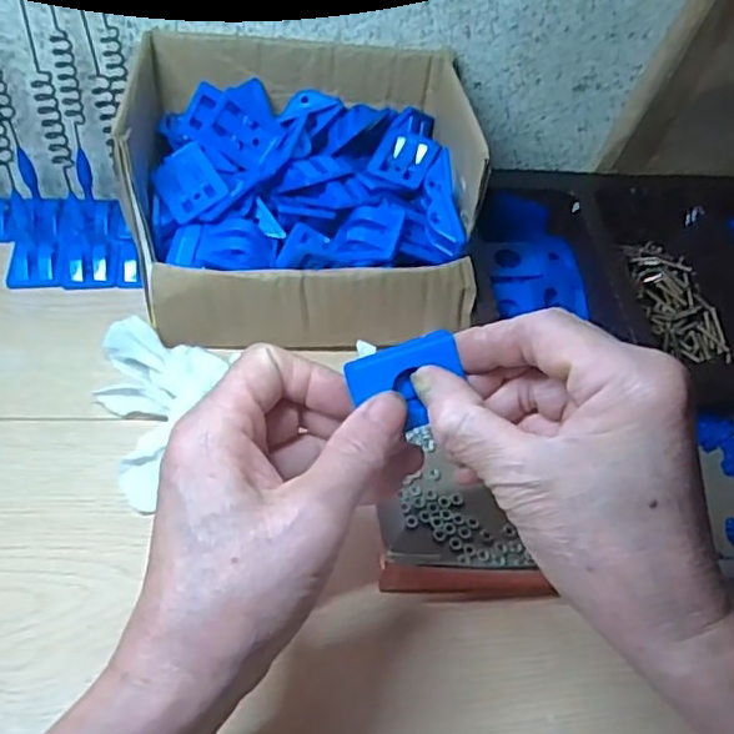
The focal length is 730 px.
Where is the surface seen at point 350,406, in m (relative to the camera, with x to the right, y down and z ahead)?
(-0.007, 0.016, 0.288)

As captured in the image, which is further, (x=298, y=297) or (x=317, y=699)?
(x=298, y=297)

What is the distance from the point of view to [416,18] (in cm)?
45.9

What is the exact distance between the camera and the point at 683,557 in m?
0.23

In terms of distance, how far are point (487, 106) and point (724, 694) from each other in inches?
15.84

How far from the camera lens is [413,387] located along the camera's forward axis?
0.29 m

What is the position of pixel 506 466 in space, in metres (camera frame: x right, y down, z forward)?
(0.048, 0.034, 0.250)

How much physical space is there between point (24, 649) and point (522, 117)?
1.468 ft

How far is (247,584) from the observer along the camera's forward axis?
9.00 inches

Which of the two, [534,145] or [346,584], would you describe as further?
[534,145]

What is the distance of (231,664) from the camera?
8.90 inches

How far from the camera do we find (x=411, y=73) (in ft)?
1.57

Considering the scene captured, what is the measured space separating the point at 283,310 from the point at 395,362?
0.16 metres

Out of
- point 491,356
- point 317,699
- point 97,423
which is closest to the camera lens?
point 491,356

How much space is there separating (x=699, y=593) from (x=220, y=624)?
0.15m

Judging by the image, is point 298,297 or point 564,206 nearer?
point 298,297

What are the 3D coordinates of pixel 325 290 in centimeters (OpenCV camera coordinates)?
(-2.4, -4.4, 42.1)

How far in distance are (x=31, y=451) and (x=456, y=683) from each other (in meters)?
0.26

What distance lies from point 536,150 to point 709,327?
17.7 centimetres

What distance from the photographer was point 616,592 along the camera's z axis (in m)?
0.23

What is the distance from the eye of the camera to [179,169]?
0.44 meters

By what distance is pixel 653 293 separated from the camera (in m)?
0.52

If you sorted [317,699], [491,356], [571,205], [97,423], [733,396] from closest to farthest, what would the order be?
[491,356] → [317,699] → [97,423] → [733,396] → [571,205]
